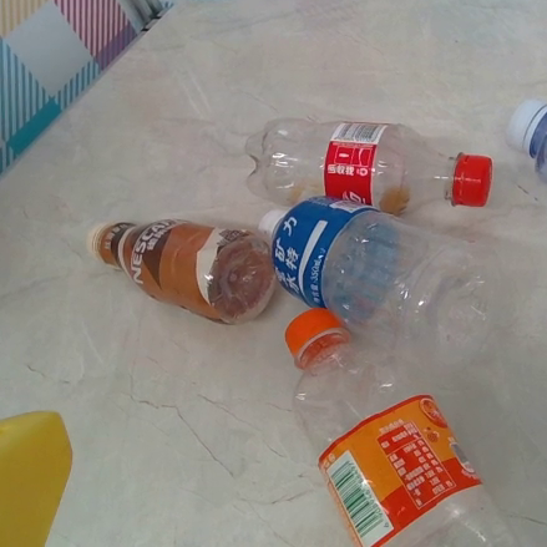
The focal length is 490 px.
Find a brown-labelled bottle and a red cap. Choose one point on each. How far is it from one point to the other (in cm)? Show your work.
Brown-labelled bottle: at (192, 272), depth: about 27.4 cm
Red cap: at (474, 181), depth: about 27.7 cm
Offset in the image plane: about 16.7 cm
Depth offset = 27.7 - 27.4 = 0.3 cm
Straight-line distance = sqrt(offset in the image plane^2 + depth offset^2) = sqrt(16.7^2 + 0.3^2) = 16.7 cm
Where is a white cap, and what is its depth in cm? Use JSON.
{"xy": [528, 126], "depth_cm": 29.0}
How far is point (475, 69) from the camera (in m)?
0.397
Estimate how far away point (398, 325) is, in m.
0.226
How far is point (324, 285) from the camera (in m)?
0.256
